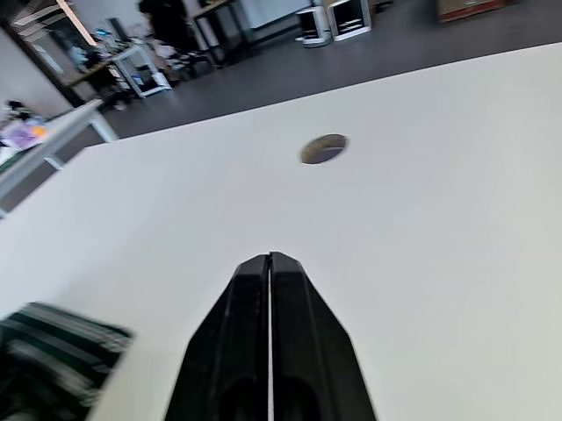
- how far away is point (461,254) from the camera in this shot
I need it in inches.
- 7 in
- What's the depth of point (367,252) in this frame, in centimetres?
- 21 cm
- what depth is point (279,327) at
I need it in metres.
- 0.06 m
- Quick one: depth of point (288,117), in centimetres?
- 41 cm
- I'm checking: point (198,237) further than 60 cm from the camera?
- no
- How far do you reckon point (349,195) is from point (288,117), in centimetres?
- 22 cm
